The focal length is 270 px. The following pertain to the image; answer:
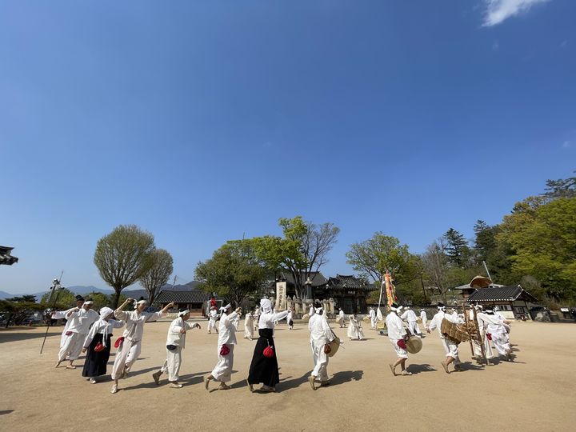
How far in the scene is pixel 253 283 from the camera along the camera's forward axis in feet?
125

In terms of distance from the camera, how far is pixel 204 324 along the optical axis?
25766 mm

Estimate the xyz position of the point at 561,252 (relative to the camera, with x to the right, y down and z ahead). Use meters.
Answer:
(22.30, 2.97, 22.16)

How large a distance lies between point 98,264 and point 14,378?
2833 cm

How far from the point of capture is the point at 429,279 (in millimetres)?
45344

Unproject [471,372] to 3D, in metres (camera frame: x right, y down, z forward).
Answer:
(4.90, 4.18, 7.25)

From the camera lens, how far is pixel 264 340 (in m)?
5.96

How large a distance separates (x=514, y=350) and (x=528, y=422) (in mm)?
9190

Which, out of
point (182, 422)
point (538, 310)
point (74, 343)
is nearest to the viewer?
point (182, 422)

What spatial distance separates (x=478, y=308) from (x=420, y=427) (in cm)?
1014

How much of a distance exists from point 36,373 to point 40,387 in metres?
1.81

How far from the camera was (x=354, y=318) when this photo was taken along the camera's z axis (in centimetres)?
1520

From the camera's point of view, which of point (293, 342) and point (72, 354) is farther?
point (293, 342)

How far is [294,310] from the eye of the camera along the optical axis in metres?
34.3

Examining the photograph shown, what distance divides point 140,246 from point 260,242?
50.9ft

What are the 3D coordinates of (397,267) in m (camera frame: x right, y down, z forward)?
(15.30, 7.23, 38.03)

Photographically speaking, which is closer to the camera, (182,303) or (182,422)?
(182,422)

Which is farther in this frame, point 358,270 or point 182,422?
point 358,270

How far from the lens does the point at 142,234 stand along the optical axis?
3303 cm

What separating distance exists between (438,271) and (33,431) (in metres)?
48.0

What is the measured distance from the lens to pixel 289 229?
3991 centimetres

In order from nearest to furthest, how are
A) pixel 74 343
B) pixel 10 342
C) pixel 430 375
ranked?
pixel 430 375, pixel 74 343, pixel 10 342

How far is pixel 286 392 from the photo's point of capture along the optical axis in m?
5.66
